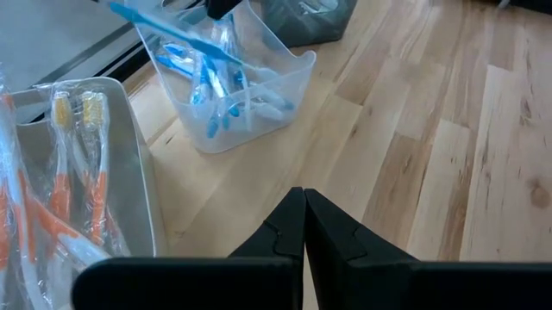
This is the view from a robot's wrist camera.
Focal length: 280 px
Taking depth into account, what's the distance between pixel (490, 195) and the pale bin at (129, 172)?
Best guess: 0.339 metres.

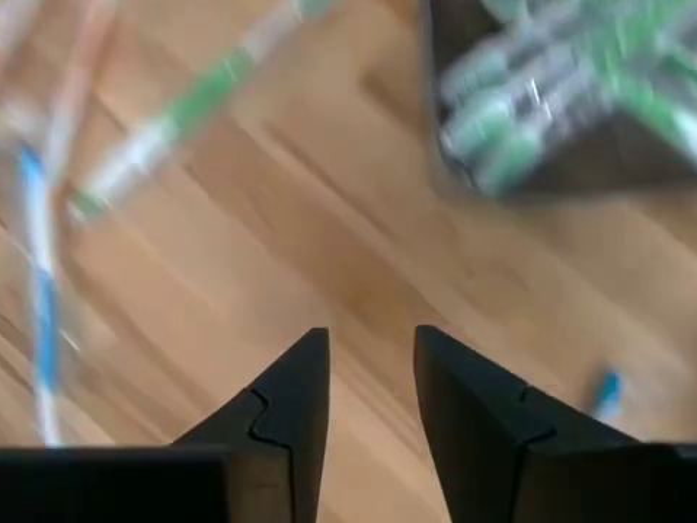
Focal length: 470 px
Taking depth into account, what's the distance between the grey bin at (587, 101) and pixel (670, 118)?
Best guess: 0.030 metres.

